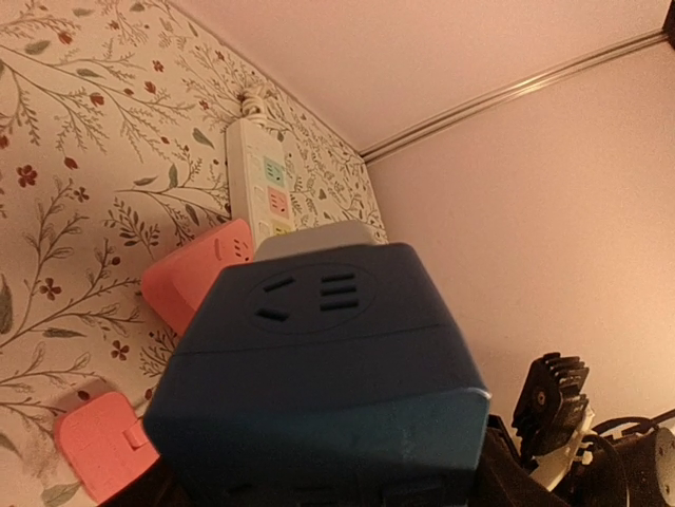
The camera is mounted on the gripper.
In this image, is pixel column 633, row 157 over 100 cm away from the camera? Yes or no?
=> no
